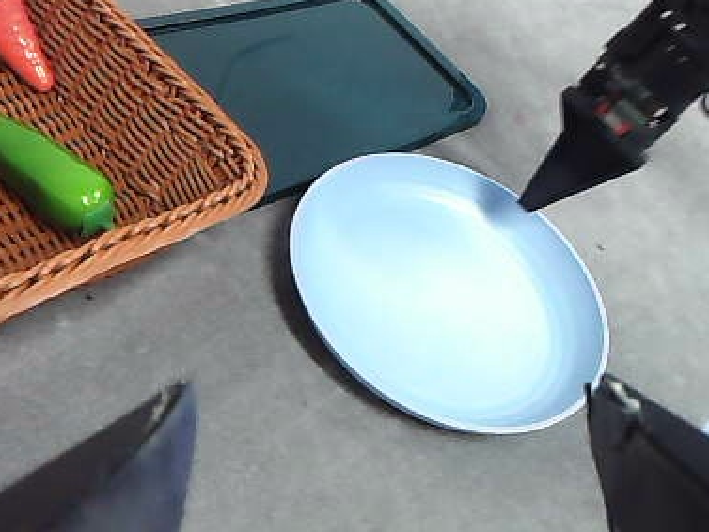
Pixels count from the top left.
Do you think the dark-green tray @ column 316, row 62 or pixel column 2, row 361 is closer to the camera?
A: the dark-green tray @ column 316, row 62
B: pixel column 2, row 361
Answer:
B
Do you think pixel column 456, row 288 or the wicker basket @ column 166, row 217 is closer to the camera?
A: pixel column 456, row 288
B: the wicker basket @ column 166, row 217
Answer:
B
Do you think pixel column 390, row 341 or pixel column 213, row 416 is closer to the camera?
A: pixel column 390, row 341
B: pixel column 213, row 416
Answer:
B
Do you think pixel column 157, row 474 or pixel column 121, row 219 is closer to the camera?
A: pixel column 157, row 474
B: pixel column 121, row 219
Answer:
A
